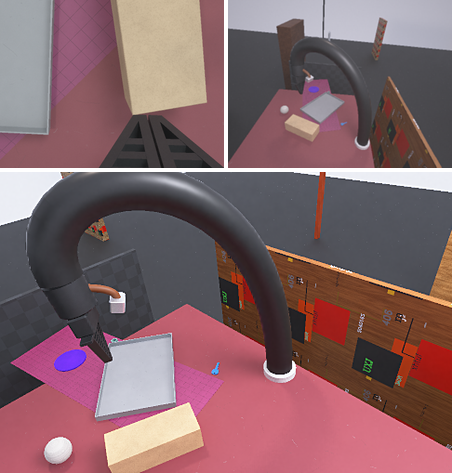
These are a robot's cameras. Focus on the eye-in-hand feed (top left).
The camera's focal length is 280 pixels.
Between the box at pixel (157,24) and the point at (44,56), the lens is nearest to the box at pixel (157,24).
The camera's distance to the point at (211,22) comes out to 35.0 centimeters.
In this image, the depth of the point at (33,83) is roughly 34.6 centimeters.
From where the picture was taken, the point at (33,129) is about 35.4 centimeters away.
